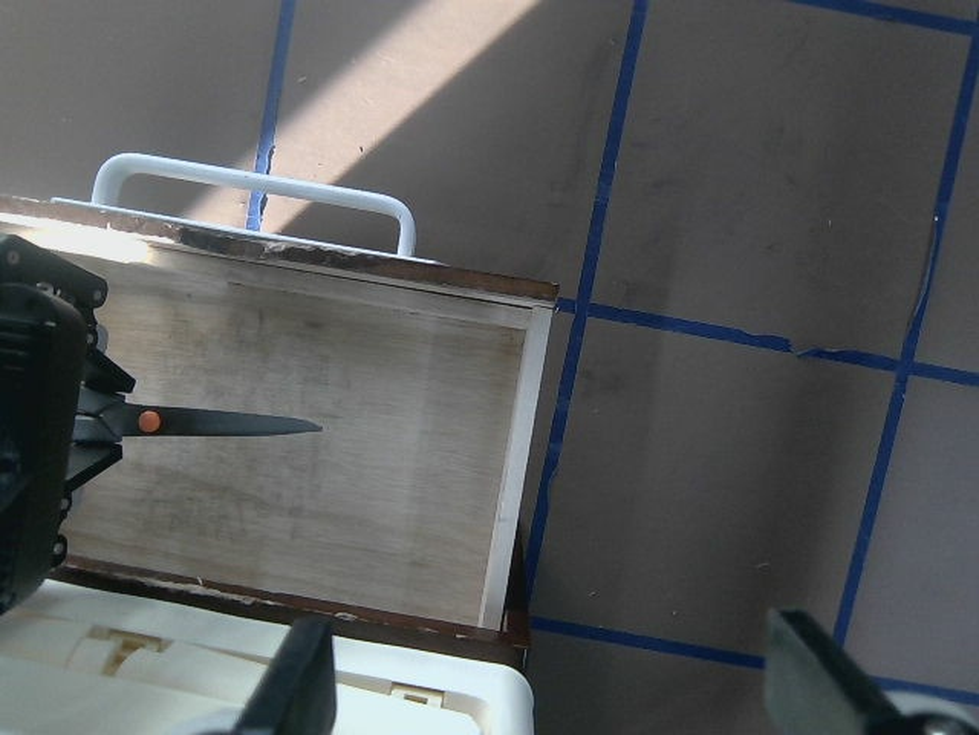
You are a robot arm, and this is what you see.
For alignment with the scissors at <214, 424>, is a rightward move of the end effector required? no
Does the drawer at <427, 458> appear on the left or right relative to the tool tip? left
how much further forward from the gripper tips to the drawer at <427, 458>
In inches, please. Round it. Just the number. 9
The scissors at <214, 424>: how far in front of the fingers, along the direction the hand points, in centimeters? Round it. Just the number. 20
